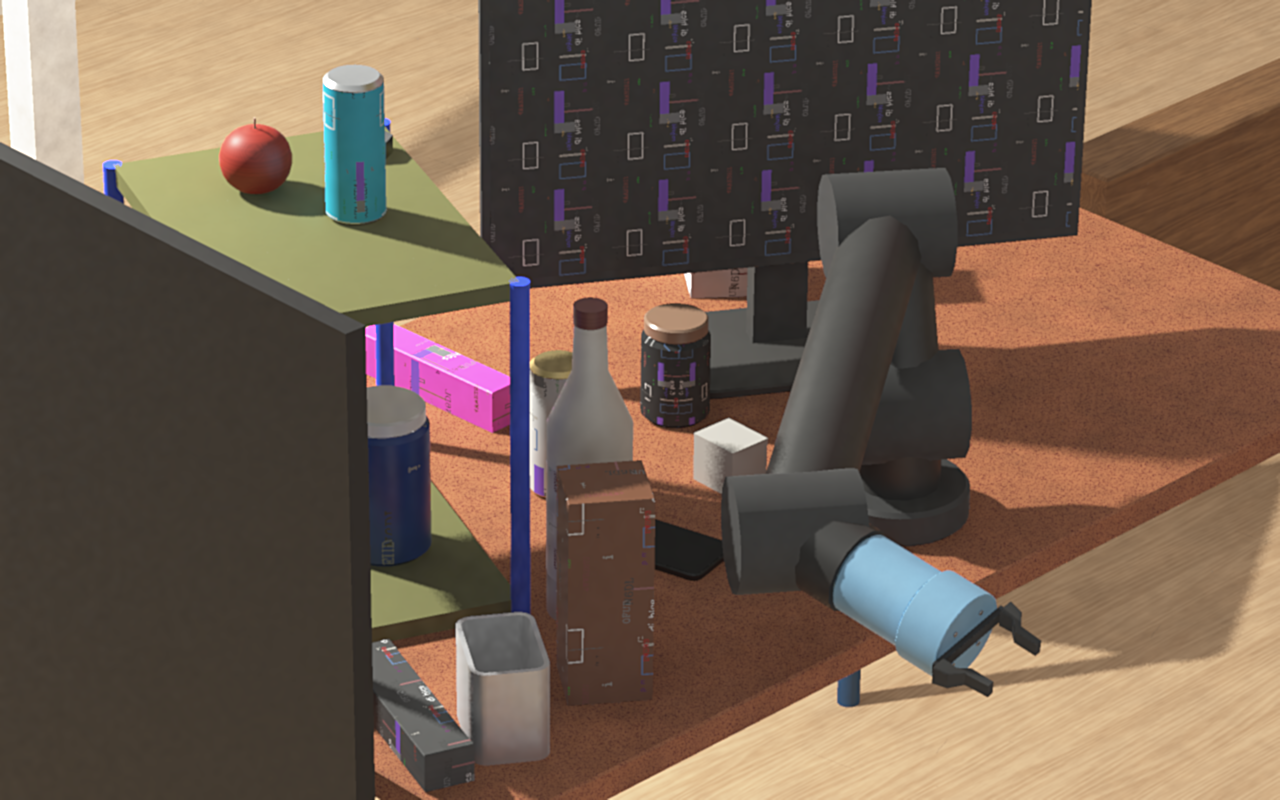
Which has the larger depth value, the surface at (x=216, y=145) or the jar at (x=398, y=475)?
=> The surface at (x=216, y=145)
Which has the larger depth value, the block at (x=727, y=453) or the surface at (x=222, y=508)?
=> The block at (x=727, y=453)
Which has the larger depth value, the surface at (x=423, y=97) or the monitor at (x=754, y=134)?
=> The surface at (x=423, y=97)
